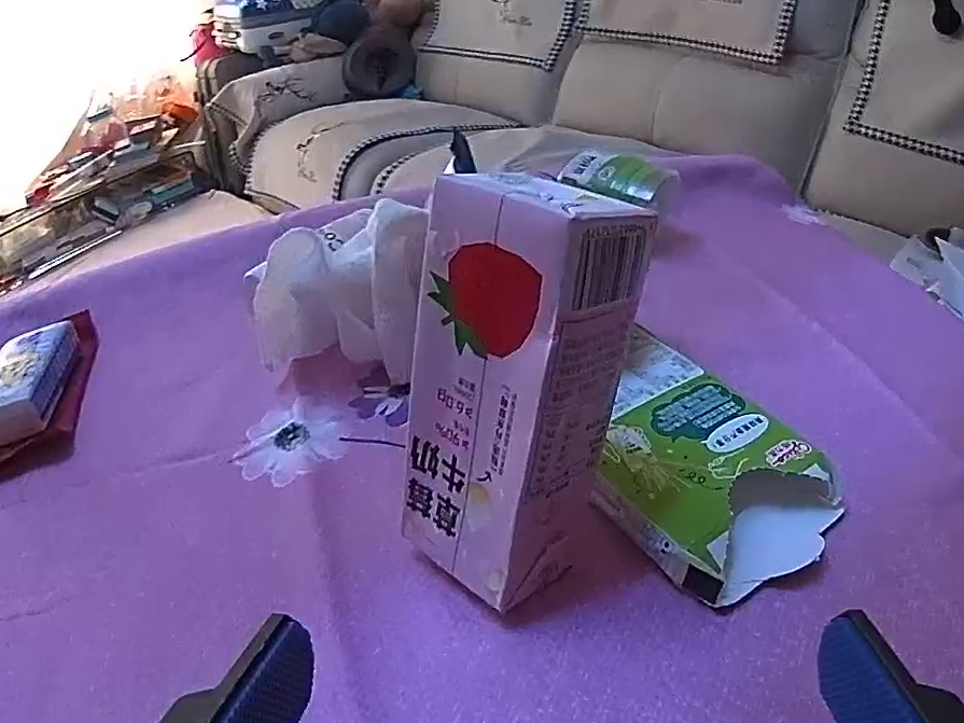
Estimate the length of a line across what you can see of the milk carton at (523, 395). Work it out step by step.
Physical span ≈ 5.7 cm
Edges: (413, 369), (608, 415)
Apparent span = √((608 - 413)² + (415 - 369)²) = 200 px
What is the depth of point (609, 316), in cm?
17.0
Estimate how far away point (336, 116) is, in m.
1.621
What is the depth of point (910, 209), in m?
1.104
